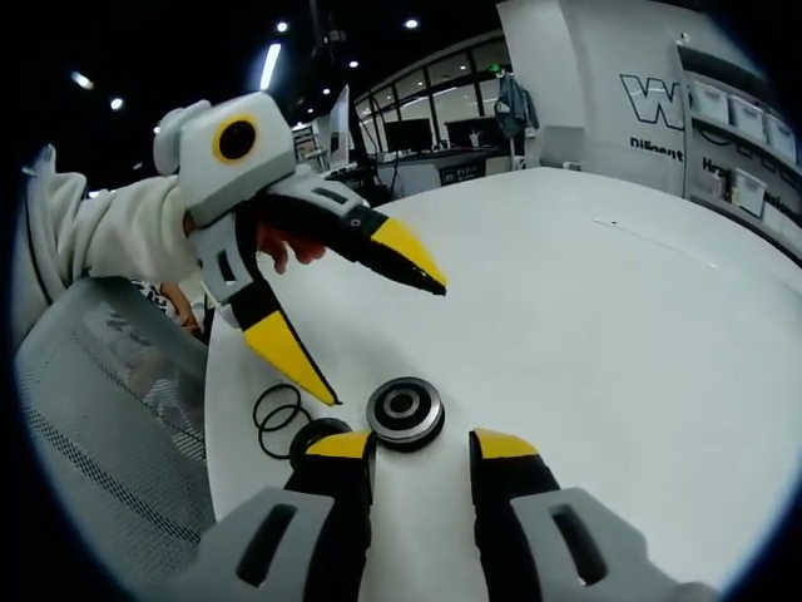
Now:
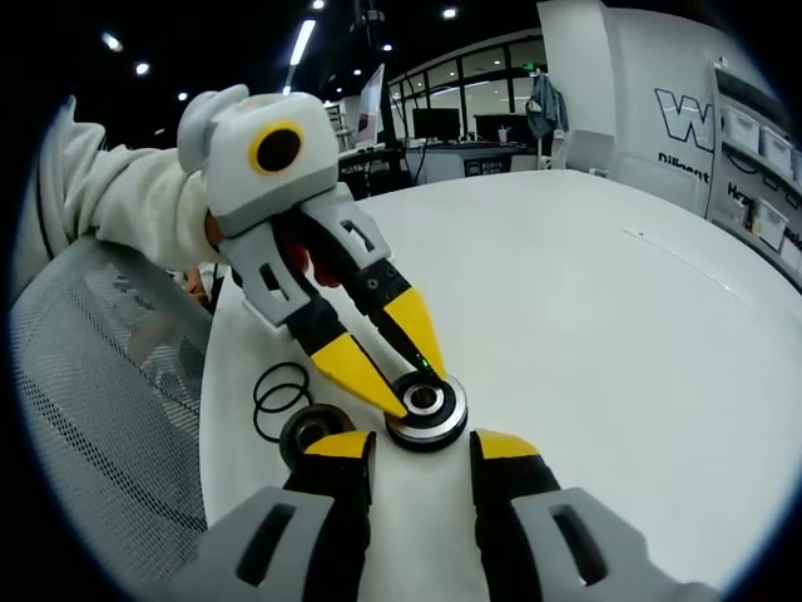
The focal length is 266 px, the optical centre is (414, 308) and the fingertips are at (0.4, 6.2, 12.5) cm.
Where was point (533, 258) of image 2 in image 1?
[507, 260]
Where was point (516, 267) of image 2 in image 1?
[491, 270]
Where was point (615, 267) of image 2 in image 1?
[591, 258]
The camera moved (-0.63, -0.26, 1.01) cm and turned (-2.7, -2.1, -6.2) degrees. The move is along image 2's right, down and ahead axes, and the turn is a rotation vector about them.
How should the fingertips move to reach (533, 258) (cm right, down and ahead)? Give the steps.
Same point in image 1: (507, 260)
Lens distortion: small
Corrected for the turn = (507, 260) rotated by (2.7, 2.1, 6.2) degrees = (524, 257)
Disparity in x = 524 − 533 = -9 px, too small to triangulate
Depth by eye ≈ 26.0 cm
Right of the camera ≈ 12.6 cm
Down from the camera ≈ -5.3 cm
From the fingertips = (right, down, depth) − fingertips = (12.6, -5.3, 26.0) − (0.4, 6.2, 12.5) = (12.2, -11.5, 13.5) cm
Between the fingers? no
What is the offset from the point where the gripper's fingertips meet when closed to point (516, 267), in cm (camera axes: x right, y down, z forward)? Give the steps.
Same point in image 1: (491, 270)
Lens distortion: small
Corrected for the turn = (491, 270) rotated by (2.7, 2.1, 6.2) degrees = (507, 266)
Disparity in x = 507 − 516 = -9 px, too small to triangulate
Depth by eye ≈ 24.9 cm
Right of the camera ≈ 10.2 cm
Down from the camera ≈ -4.1 cm
From the fingertips = (right, down, depth) − fingertips = (10.2, -4.1, 24.9) − (0.4, 6.2, 12.5) = (9.8, -10.3, 12.4) cm
Between the fingers? no
